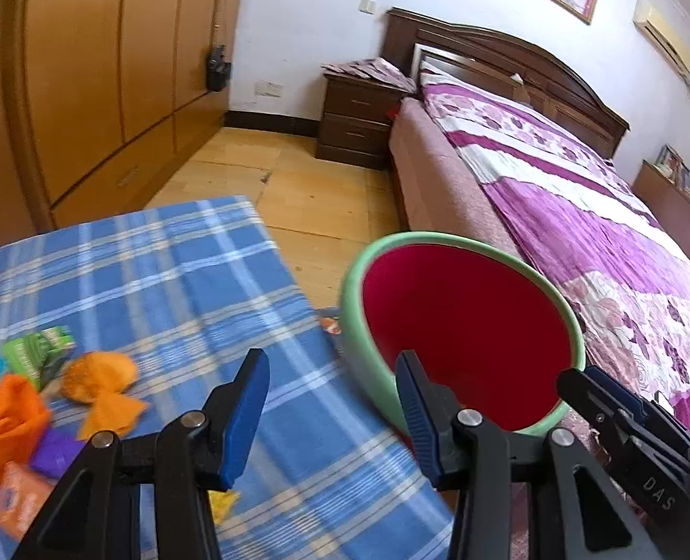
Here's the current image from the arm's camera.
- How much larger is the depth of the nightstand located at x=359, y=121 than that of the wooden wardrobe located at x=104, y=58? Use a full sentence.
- The depth of the nightstand located at x=359, y=121 minus the depth of the wooden wardrobe located at x=104, y=58 comes out to 1.06 metres.
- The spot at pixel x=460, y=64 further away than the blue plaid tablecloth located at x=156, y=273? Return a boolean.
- true
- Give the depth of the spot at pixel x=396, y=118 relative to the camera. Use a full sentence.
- The scene depth at the spot at pixel x=396, y=118 is 1.55 metres.
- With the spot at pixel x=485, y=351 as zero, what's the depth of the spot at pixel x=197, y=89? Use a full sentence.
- Seen from the camera, the spot at pixel x=197, y=89 lies further off than the spot at pixel x=485, y=351 by about 0.89 metres.
